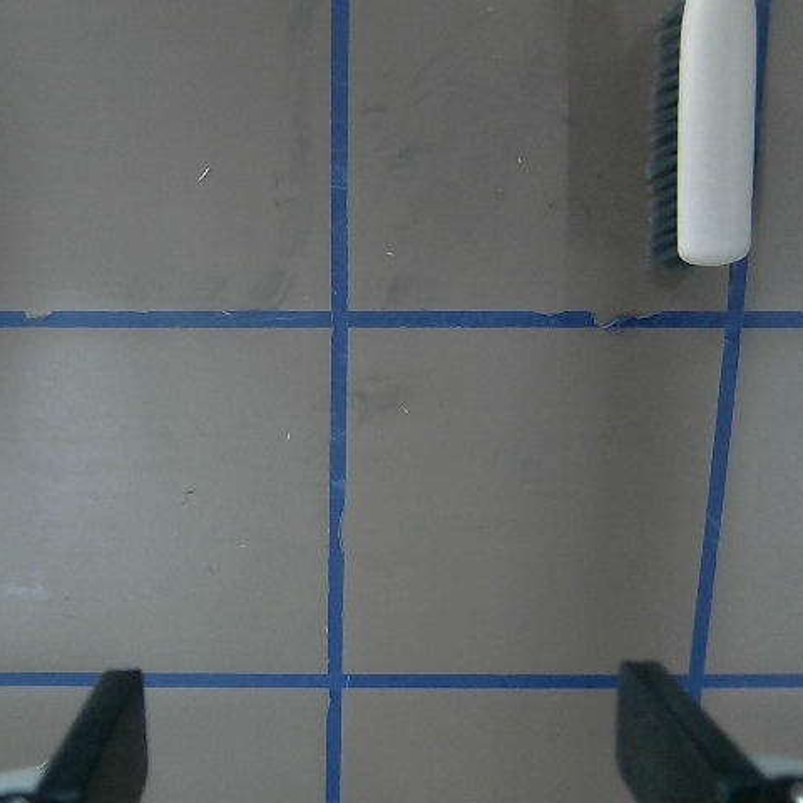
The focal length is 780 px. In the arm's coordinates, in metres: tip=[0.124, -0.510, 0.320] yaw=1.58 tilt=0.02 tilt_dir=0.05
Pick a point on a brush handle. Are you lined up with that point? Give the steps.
Brush handle: pixel (715, 104)
Spot straight below the gripper: (343, 433)
Gap right in the image ≈ 0.187 m
Gap up in the image ≈ 0.173 m
Image right, in the arm's axes = (cos(yaw), sin(yaw)) = (cos(1.58), sin(1.58)) = (-0.009, 1.000)
Image up, in the arm's axes = (-sin(yaw), cos(yaw)) = (-1.000, -0.009)
Move = gap right × image right + gap up × image up = 0.187 × (-0.009, 1.000) + 0.173 × (-1.000, -0.009) = (-0.175, 0.185) m
Target = tip + move = (0.124, -0.510) + (-0.175, 0.185) = (-0.051, -0.325) m
Distance to move = √((-0.175)² + 0.185²) = 0.255 m
Lined up (within 0.02 m)? 0.255 ≥ 0.02, so no
